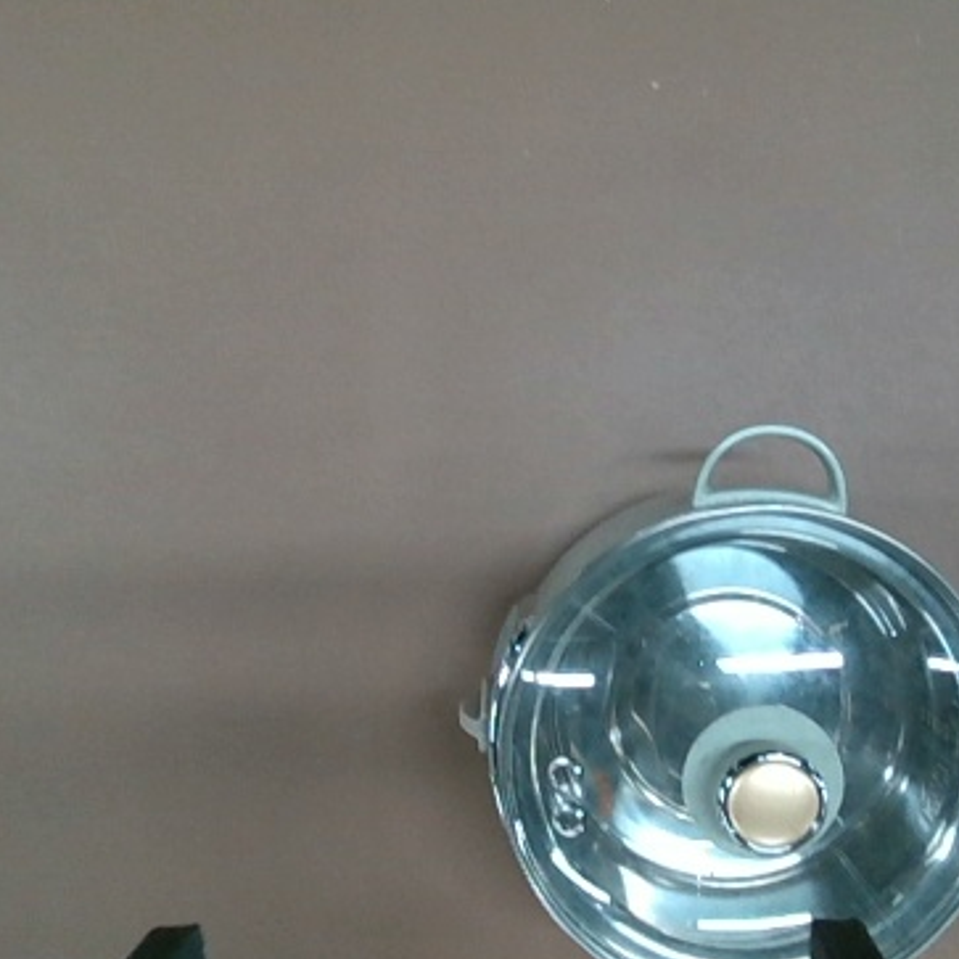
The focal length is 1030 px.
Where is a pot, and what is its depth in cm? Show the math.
Position in the image: (743, 727)
Opposite edges: (547, 908), (949, 587)
Apparent size = √((949 - 547)² + (908 - 587)²) = 514 px
True size ≈ 23.8 cm
Distance from the camera = focal length · true size / apparent size = 1030 · 23.8 / 514 = 47.7 cm
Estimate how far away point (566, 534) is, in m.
0.596
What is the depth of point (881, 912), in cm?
49.7
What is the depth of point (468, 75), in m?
0.571
